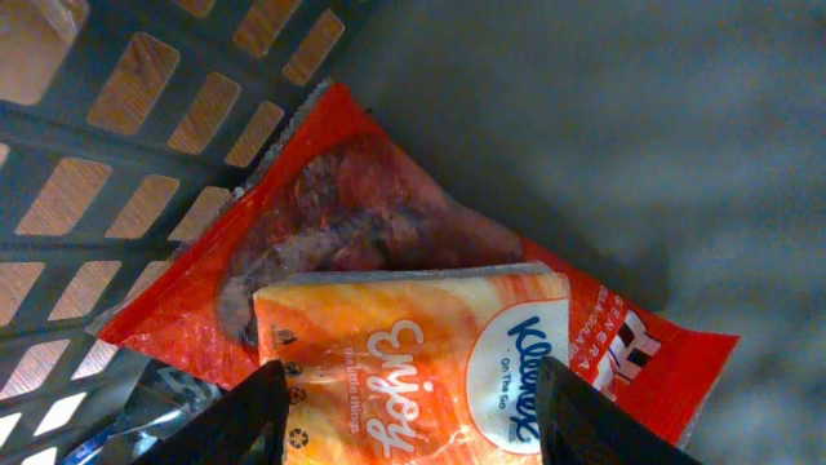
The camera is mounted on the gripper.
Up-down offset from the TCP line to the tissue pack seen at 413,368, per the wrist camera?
0.5 cm up.
